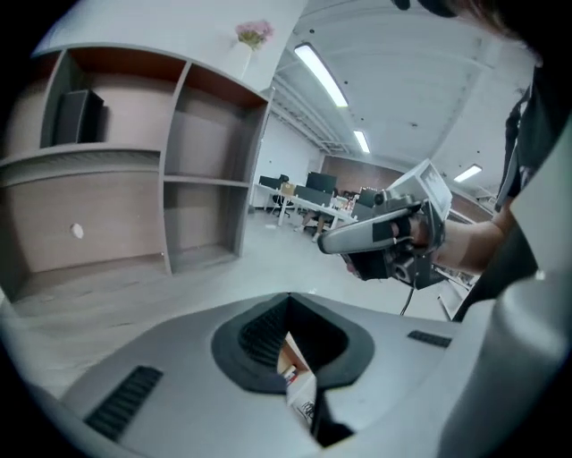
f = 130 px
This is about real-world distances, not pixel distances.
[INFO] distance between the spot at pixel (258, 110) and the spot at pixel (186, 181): 290 mm
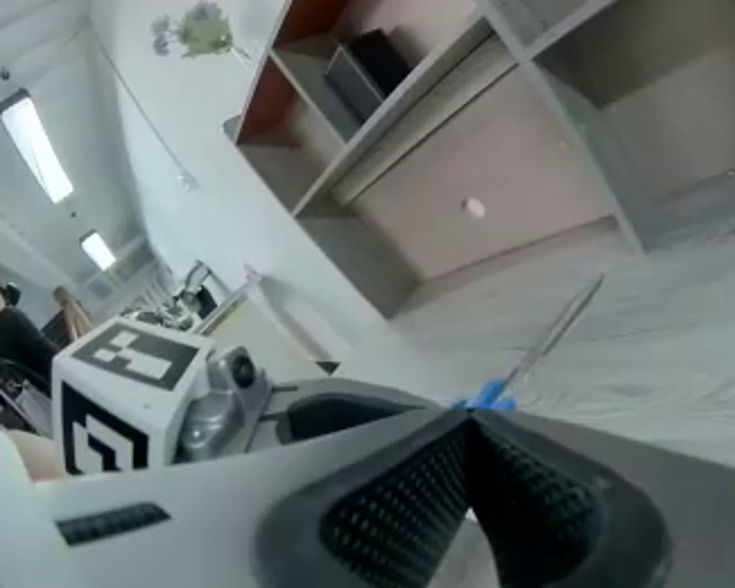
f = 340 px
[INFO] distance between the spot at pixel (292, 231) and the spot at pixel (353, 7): 777 mm
